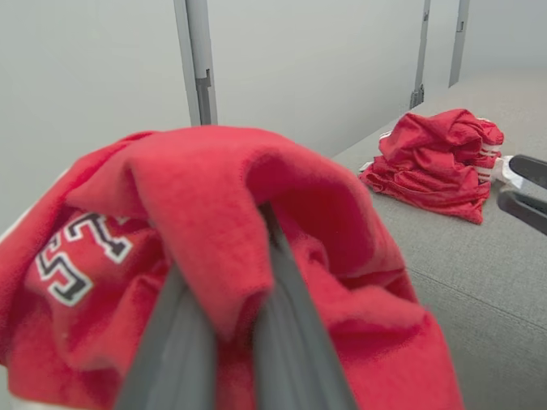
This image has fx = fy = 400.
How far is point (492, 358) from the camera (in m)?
0.390
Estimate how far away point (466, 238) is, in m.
0.462
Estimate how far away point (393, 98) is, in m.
1.450
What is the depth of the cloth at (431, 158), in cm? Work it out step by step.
True span ≈ 12.8 cm
Edges: (418, 207), (444, 112)
Apparent span = √((444 - 418)² + (207 - 112)²) = 98 px
Depth = focal length · true span / apparent span = 400 · 12.8 / 98 = 52.2 cm
